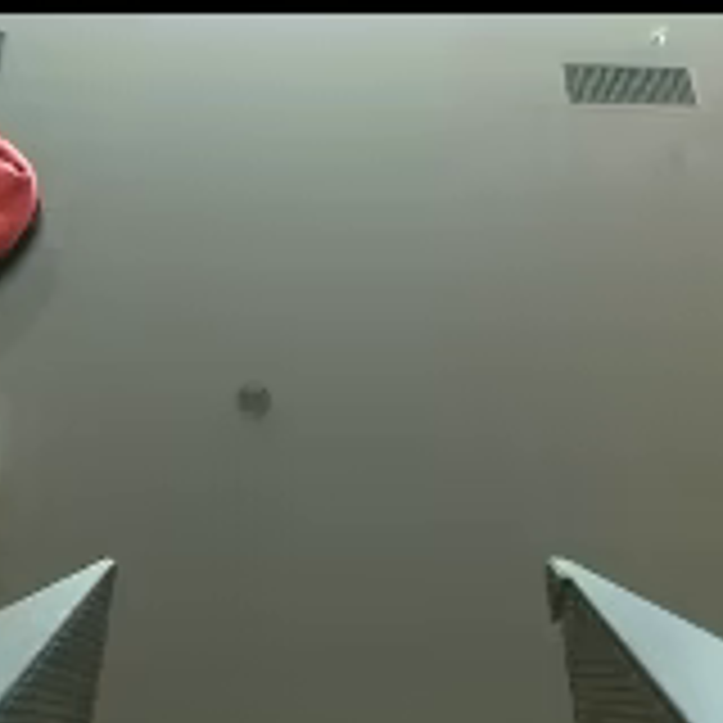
Along the camera's viewing axis, the spot at pixel [305, 110] is 79.2 cm out.
The spot at pixel [589, 47] has a depth from the camera of 84.9 cm.
In camera coordinates, the spot at pixel [661, 427] has a depth of 64.1 cm.
